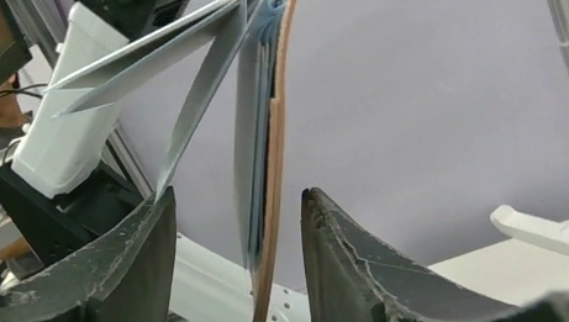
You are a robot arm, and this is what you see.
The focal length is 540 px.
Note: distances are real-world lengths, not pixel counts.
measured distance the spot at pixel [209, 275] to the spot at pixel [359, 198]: 13.7 inches
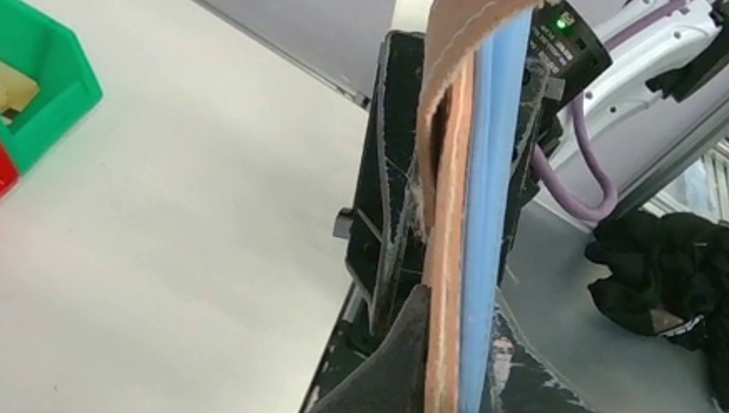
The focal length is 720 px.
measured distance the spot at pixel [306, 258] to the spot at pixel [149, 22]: 12.5 inches
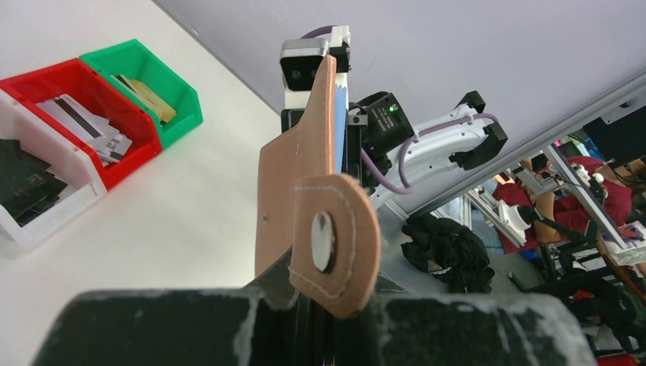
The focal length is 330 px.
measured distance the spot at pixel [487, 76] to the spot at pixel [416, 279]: 20.9 inches
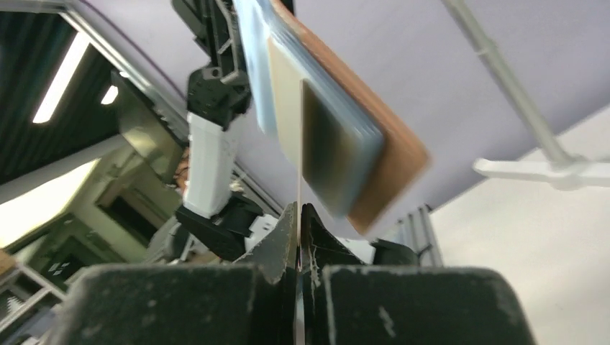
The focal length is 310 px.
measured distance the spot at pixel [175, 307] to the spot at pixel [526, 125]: 22.6 inches
